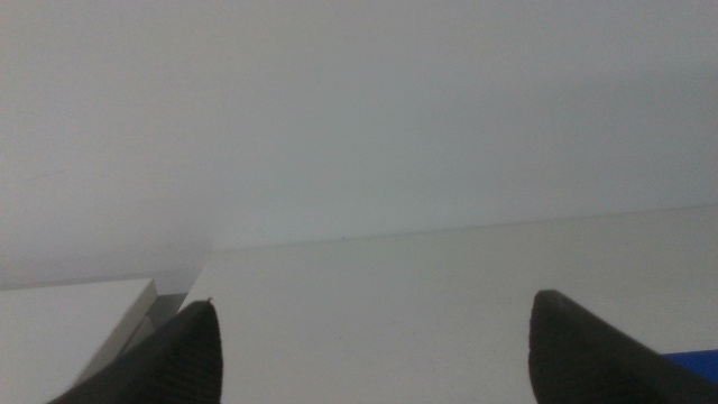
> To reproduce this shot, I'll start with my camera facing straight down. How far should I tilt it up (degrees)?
69
